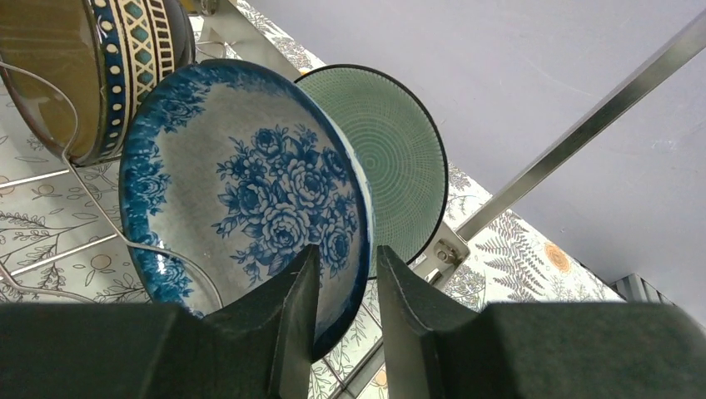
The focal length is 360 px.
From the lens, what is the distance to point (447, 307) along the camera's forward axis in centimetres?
8.0

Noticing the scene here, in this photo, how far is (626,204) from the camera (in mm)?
465

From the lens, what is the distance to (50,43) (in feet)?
0.565

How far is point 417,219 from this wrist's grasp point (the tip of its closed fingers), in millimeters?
41

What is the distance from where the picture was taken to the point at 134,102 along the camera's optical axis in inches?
5.57

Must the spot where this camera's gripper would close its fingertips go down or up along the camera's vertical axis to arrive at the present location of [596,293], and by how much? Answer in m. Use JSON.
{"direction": "down", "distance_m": 0.089}

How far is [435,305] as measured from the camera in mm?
82

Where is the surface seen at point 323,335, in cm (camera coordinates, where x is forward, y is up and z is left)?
(12.0, -4.4, 1.1)

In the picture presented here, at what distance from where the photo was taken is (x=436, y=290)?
93 mm

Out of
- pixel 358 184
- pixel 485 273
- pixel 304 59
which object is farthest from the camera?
pixel 304 59

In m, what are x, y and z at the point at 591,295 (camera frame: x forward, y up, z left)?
(0.418, -0.109, -0.279)

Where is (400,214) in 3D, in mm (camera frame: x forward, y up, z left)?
(177, -5, -22)

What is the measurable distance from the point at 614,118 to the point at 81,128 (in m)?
0.244

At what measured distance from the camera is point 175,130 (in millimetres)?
150

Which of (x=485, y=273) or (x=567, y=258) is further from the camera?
(x=567, y=258)

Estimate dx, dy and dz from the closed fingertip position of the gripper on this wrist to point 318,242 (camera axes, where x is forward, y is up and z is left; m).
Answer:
(0.008, 0.002, 0.014)

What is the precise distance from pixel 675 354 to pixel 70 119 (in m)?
0.221

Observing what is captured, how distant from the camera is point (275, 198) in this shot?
0.557 ft

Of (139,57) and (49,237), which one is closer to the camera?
(139,57)

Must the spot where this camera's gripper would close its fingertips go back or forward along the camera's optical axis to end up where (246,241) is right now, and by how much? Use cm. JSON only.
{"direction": "forward", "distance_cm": 2.8}

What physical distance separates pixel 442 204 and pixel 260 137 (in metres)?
0.087

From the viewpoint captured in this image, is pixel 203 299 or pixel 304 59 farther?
pixel 304 59

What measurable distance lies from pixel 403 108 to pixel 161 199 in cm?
11.8

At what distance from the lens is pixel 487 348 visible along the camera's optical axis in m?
0.036

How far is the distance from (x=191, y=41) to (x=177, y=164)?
0.194 feet

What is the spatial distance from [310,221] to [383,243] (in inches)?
1.71

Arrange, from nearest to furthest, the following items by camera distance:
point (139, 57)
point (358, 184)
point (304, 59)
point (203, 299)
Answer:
point (358, 184) → point (139, 57) → point (203, 299) → point (304, 59)
